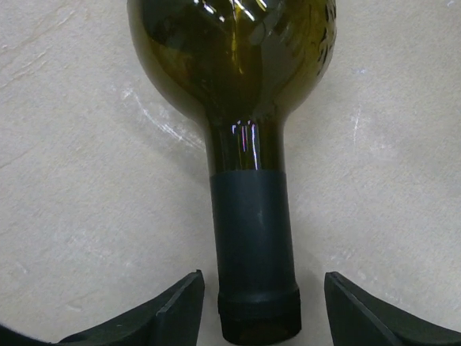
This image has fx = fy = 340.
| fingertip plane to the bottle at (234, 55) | 0.9 in. |
